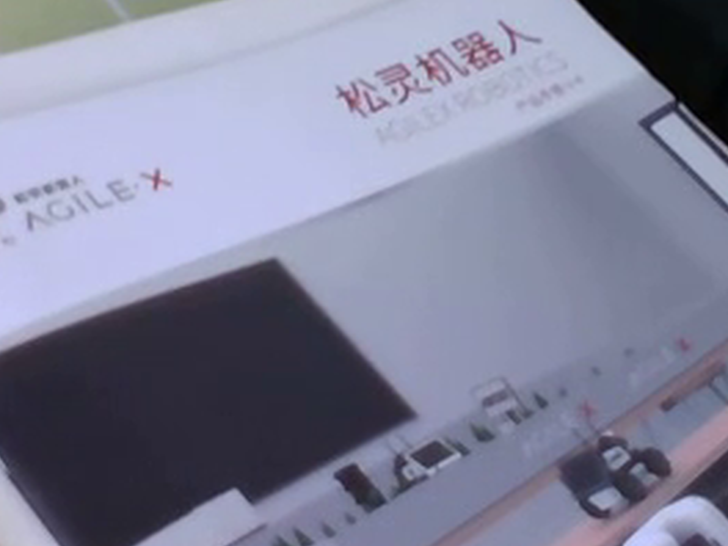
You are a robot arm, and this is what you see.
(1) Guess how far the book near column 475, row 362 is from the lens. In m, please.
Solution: 0.352 metres.
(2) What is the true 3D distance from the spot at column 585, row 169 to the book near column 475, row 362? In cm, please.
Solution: 7.3 centimetres.
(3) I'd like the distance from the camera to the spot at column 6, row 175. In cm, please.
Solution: 35.7 centimetres.
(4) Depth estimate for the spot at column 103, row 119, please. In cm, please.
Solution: 37.5 centimetres.
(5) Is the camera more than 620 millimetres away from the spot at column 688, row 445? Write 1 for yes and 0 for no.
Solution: 0
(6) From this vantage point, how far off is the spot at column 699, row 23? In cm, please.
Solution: 44.2 centimetres.
